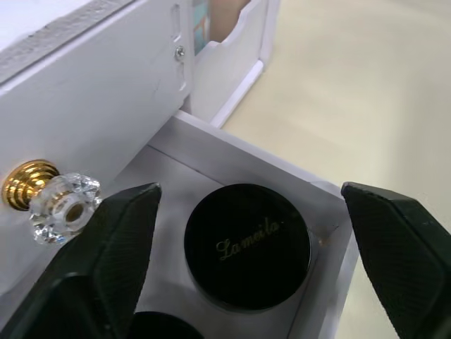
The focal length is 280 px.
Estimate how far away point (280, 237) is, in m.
0.109
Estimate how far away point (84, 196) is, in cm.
7.0
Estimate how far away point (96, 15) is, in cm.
6.9
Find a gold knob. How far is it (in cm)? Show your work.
Location: (32, 184)
Edge pixels: (8, 203), (45, 160)
Apparent size = √((45 − 8)² + (203 − 160)²) = 57 px
True size ≈ 1.3 cm
Distance from the camera = focal length × true size ÷ apparent size = 280 × 1.3 ÷ 57 = 6.4 cm
